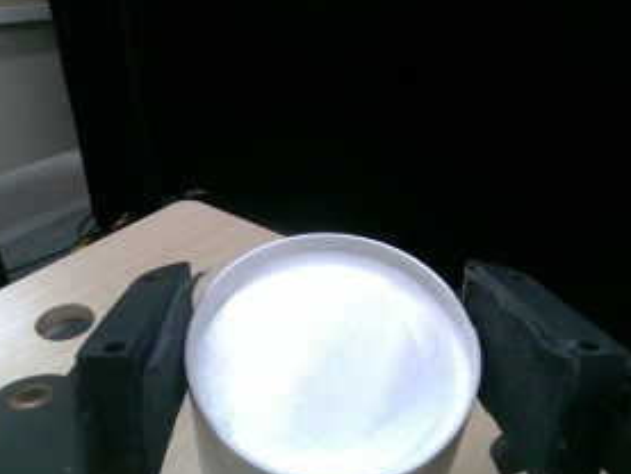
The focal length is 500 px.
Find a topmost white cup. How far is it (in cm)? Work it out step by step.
Pixel: (333, 370)
Endpoints: (190, 386), (477, 386)
Size in the image = 477 - 190 = 287 px
Real size ≈ 4.8 cm
Distance from the camera = focal length × real size / size in the image = 500 × 4.8 / 287 = 8.4 cm
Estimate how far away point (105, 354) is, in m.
0.068
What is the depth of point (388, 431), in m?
0.079
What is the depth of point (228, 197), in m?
1.358
